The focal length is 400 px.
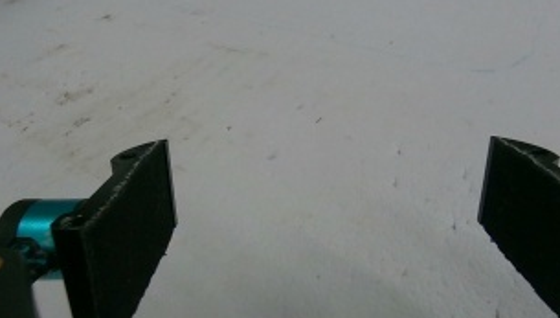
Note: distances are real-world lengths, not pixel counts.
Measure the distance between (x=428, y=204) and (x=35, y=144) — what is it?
0.190 meters

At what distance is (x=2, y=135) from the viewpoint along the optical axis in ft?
0.696

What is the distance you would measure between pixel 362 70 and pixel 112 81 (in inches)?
5.90

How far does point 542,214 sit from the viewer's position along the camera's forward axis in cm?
8.0

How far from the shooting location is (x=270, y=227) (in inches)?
6.02

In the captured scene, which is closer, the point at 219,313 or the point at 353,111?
the point at 219,313

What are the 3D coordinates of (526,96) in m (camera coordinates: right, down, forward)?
(0.123, -0.031, 0.195)

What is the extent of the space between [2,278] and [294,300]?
0.296 ft

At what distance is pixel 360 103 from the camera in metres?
0.203

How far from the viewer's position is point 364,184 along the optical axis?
16.3 centimetres

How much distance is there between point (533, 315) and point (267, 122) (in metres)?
0.132

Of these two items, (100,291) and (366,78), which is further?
(366,78)

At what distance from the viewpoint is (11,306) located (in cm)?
5.2

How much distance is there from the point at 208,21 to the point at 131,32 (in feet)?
0.189

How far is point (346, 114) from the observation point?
0.197 m

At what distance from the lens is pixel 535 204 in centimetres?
8.2

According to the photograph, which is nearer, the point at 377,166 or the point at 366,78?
the point at 377,166

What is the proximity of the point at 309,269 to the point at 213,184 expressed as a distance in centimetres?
5.8

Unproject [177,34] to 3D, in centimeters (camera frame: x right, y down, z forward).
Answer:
(-7.3, -8.9, 28.2)

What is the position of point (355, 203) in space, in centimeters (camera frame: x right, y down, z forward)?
(3.0, 1.7, 15.7)

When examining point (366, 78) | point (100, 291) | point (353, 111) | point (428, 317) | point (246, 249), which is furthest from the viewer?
point (366, 78)

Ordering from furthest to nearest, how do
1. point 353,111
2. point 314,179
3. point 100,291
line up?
point 353,111 → point 314,179 → point 100,291

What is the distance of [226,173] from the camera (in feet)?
0.576
